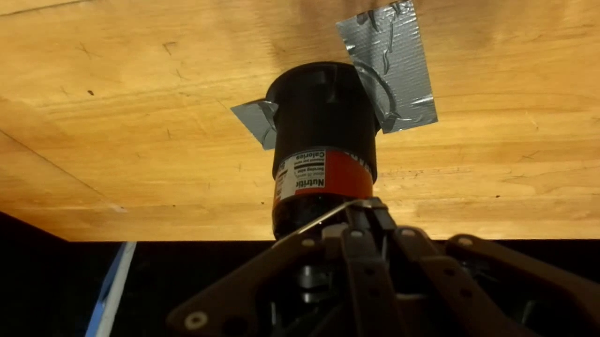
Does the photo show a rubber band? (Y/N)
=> N.
What's the z-distance of the surface at <106, 63> from the camera? [cm] Tell me briefly.
=> The surface at <106, 63> sits about 26.8 cm away.
What's the z-distance of the cup from the camera? [cm] Tell me briefly. Write "none" for anything that's not in the picture.
=> Maybe 24.7 cm.
